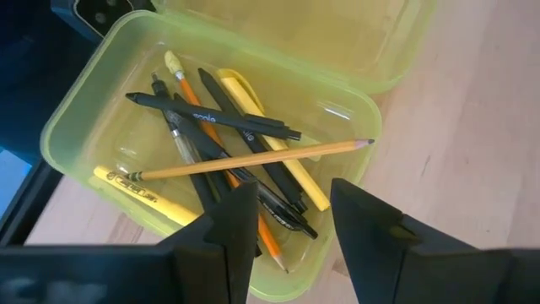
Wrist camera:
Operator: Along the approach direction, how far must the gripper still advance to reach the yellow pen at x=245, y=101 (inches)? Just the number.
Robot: 4.5
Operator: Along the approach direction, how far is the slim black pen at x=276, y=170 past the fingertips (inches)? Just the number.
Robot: 3.2
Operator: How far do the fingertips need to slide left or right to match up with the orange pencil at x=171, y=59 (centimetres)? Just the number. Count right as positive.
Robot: -9.4
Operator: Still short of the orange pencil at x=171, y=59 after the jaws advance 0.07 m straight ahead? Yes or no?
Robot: yes
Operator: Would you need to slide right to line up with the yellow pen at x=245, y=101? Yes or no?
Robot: no
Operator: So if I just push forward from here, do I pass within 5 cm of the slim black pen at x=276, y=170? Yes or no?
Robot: yes
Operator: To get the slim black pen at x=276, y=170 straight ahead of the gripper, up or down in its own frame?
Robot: down
